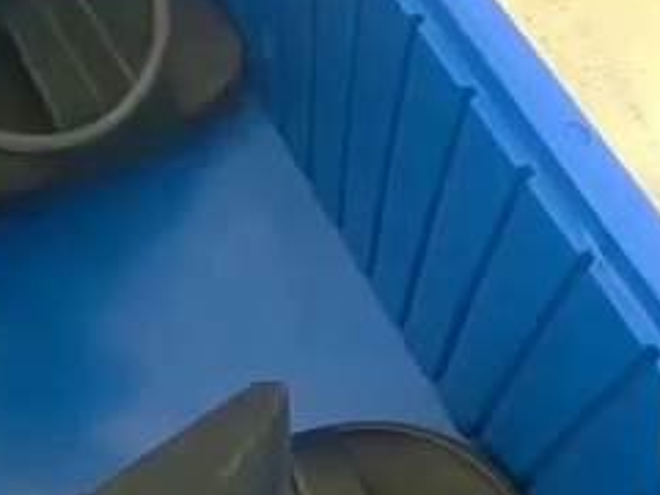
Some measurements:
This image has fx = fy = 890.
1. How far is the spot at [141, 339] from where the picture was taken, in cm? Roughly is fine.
~43 centimetres
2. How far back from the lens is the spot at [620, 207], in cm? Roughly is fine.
~24 centimetres
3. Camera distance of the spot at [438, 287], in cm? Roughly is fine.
~36 centimetres
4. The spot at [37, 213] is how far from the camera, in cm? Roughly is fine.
~46 centimetres
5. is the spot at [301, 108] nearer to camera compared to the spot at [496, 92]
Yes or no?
no
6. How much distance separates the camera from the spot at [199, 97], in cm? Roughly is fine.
~47 centimetres
